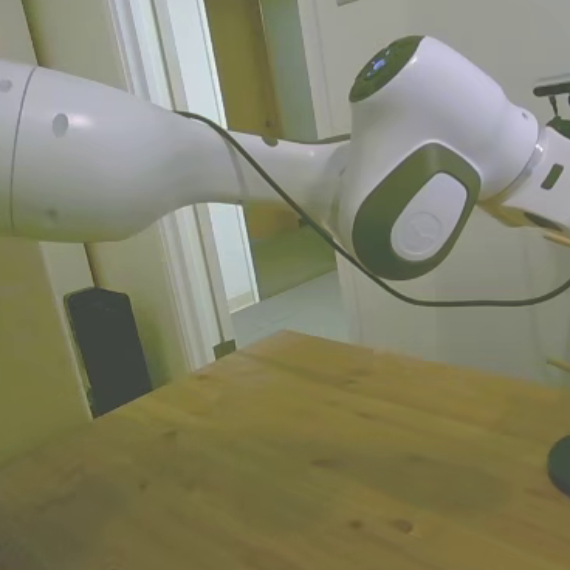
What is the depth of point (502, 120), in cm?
45.8
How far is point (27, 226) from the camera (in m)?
0.372
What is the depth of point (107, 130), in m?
0.366
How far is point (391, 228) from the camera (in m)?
0.440
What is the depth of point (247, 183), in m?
0.515
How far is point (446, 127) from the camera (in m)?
0.442
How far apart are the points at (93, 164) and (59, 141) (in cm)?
2.2
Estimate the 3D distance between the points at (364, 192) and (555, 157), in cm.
15.3
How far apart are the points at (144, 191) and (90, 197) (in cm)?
3.4
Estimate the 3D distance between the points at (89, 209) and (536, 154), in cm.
32.2
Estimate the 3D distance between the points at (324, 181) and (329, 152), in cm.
3.3
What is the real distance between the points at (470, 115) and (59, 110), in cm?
26.8
